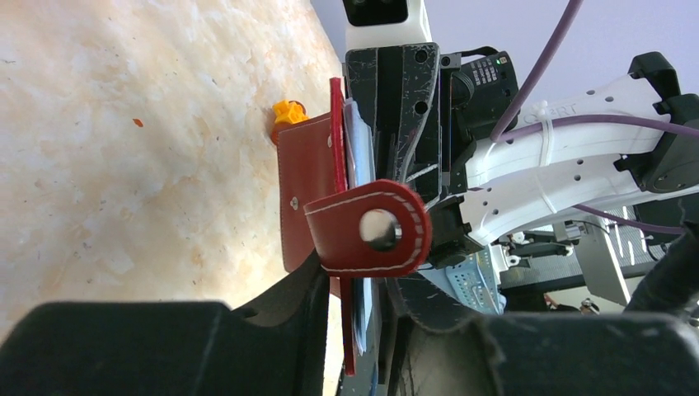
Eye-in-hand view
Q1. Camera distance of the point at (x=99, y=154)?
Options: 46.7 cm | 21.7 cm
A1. 21.7 cm

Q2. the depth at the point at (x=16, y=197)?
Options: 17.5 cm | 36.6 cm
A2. 17.5 cm

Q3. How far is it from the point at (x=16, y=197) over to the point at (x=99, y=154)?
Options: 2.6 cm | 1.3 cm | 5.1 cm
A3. 5.1 cm

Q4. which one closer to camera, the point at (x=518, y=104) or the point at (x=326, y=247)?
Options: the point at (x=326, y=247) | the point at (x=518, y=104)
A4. the point at (x=326, y=247)

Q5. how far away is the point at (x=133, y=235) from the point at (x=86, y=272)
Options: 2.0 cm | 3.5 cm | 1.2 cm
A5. 3.5 cm

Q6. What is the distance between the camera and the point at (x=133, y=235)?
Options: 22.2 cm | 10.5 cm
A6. 22.2 cm

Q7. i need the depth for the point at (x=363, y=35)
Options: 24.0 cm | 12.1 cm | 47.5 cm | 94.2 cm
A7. 24.0 cm

